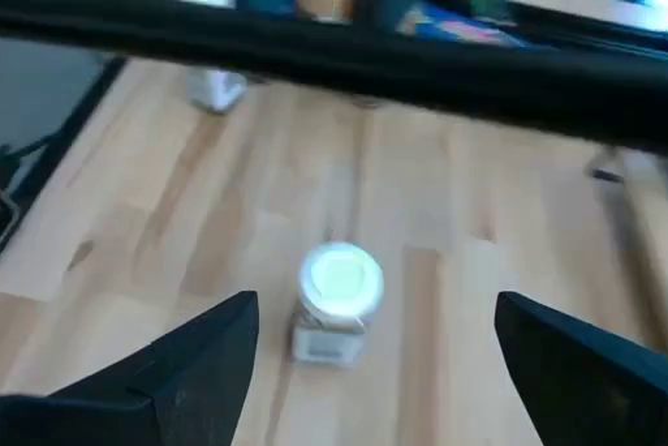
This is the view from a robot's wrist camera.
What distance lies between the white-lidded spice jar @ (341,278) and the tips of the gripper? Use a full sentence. The white-lidded spice jar @ (341,278) lies roughly 12.4 cm from the fingertips.
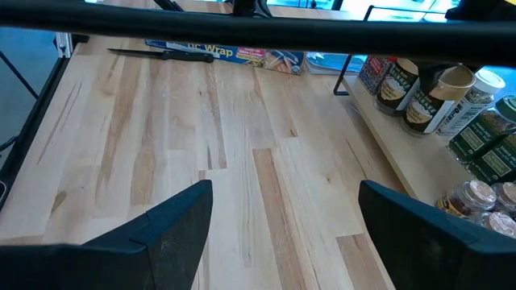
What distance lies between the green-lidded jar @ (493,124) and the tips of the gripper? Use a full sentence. The green-lidded jar @ (493,124) lies roughly 40.7 cm from the fingertips.
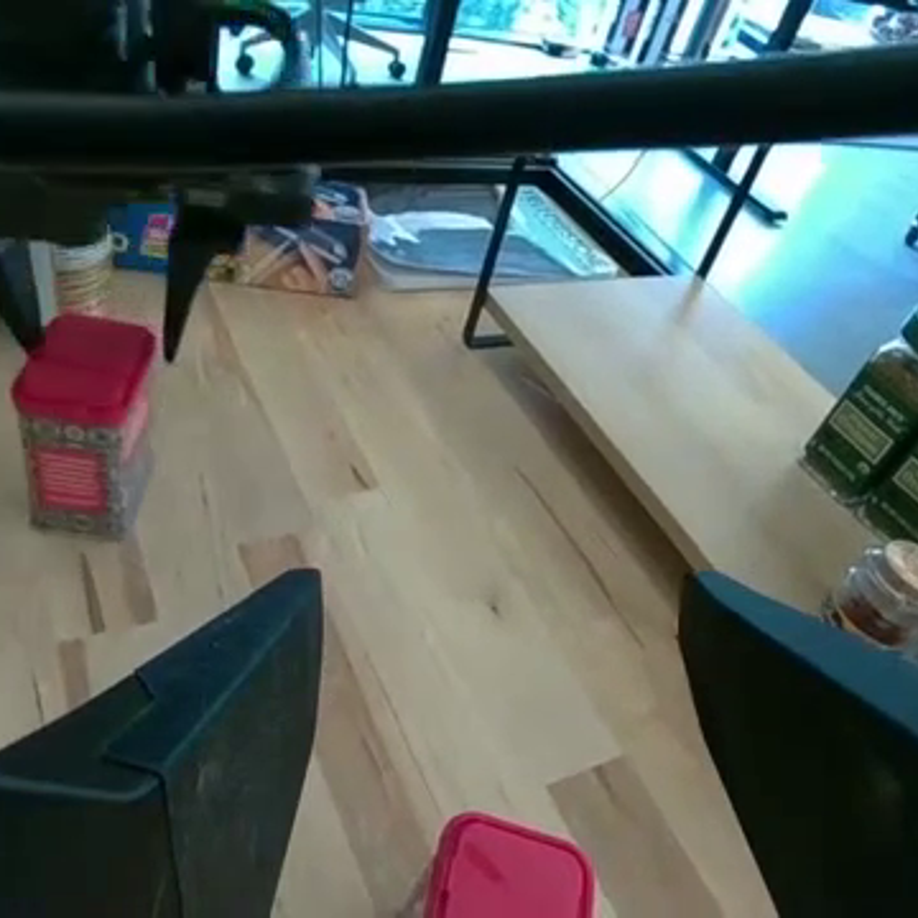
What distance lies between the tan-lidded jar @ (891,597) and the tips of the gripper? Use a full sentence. The tan-lidded jar @ (891,597) lies roughly 30.1 cm from the fingertips.
